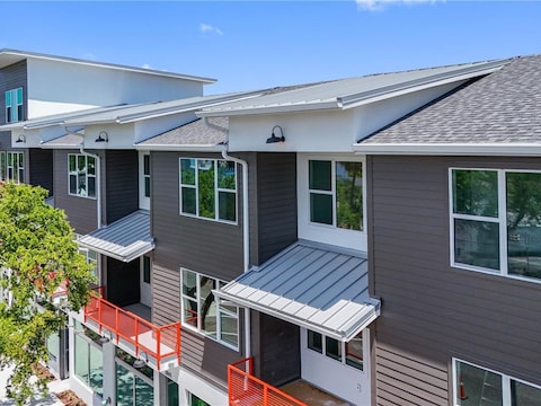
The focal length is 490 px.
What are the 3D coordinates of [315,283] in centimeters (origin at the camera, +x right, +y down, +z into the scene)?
(84, 153, 944)

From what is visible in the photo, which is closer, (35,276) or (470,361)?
(470,361)

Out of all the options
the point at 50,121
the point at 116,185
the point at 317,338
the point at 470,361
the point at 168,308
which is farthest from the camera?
the point at 50,121

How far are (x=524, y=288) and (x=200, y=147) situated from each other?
7.47 meters

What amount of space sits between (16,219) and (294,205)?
24.3ft

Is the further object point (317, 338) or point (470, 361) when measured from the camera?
point (317, 338)

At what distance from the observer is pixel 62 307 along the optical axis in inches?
566

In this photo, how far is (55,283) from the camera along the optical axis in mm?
12142

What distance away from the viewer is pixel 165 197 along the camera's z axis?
530 inches

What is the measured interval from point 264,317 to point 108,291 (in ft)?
27.2

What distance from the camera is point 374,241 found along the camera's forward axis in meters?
8.39

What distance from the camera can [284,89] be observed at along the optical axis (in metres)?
15.3

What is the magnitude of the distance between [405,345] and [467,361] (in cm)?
103

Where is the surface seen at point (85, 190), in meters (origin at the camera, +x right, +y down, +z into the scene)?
(-6.64, -0.46, 17.56)

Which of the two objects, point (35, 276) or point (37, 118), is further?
point (37, 118)

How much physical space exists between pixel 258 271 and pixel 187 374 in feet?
13.6

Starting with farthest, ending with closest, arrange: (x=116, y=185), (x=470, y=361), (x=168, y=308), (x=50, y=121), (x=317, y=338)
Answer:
(x=50, y=121) → (x=116, y=185) → (x=168, y=308) → (x=317, y=338) → (x=470, y=361)

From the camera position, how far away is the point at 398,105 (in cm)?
885

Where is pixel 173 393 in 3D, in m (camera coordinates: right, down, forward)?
(-2.74, 5.33, 13.82)

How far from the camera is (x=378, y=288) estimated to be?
331 inches

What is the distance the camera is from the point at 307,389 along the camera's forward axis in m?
10.8

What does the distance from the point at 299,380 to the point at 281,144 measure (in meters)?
5.35

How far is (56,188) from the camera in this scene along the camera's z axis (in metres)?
19.4
